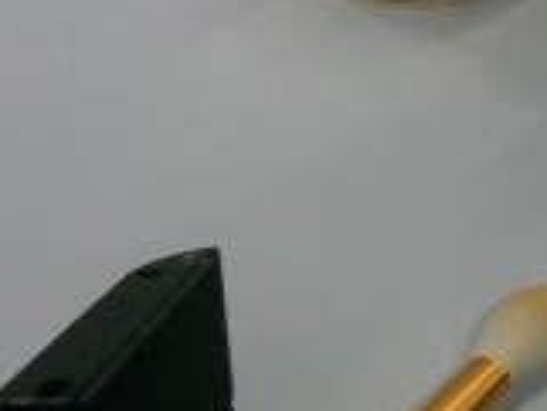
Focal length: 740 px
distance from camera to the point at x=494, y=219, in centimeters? approximately 24.9 cm
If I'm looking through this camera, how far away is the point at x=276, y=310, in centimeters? approximately 22.9 cm
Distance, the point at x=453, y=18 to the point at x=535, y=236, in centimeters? approximately 14.8 cm
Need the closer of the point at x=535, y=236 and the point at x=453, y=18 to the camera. the point at x=535, y=236
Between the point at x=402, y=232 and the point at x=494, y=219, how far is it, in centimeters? approximately 3.3 cm
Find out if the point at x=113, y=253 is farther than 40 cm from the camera no
